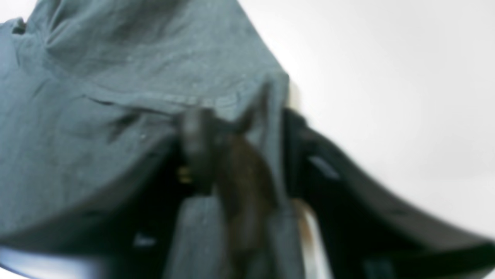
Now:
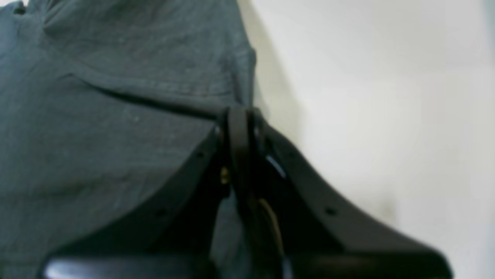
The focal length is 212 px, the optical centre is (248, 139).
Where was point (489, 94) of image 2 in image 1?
out of view
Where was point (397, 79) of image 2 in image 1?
out of view
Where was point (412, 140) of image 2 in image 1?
out of view
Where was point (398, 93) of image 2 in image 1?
out of view
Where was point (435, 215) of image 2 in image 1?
out of view
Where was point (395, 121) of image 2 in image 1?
out of view
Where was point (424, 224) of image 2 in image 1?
out of view
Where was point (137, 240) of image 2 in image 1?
on the gripper
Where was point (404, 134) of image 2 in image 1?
out of view
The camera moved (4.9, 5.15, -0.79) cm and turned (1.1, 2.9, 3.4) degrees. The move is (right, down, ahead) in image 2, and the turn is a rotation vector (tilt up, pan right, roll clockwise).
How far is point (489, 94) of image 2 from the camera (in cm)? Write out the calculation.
Same point in image 1: out of view, so can't triangulate
Depth by eye ~ 9.5 cm
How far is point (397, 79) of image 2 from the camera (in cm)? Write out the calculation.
Same point in image 1: out of view, so can't triangulate
Depth by eye ~ 10.5 cm
